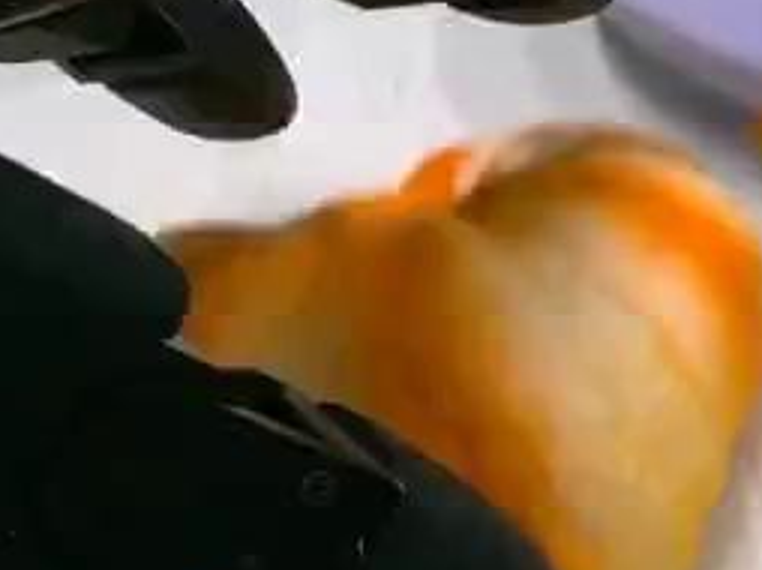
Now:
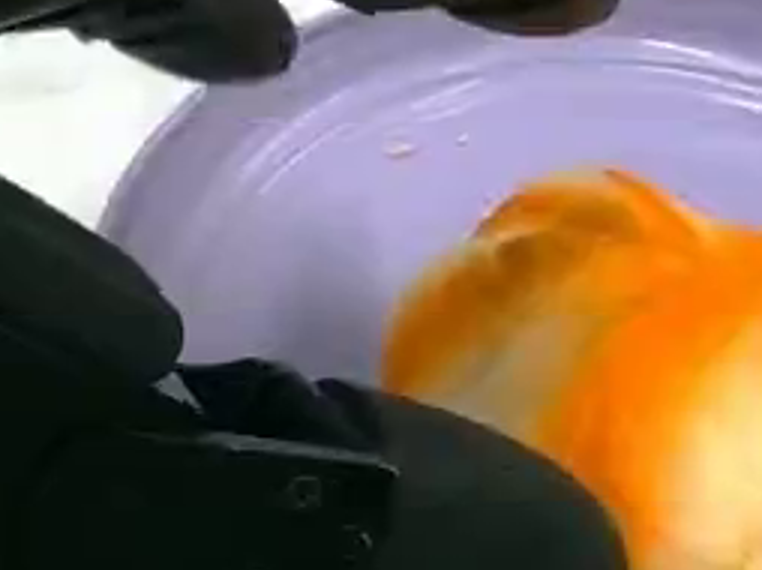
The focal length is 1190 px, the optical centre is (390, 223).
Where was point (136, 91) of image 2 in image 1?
out of view
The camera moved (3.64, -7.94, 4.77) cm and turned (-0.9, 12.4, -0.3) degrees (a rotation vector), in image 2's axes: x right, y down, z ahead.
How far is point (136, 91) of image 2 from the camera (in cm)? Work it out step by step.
Match in image 1: out of view, so can't triangulate
Estimated depth ≈ 31.0 cm
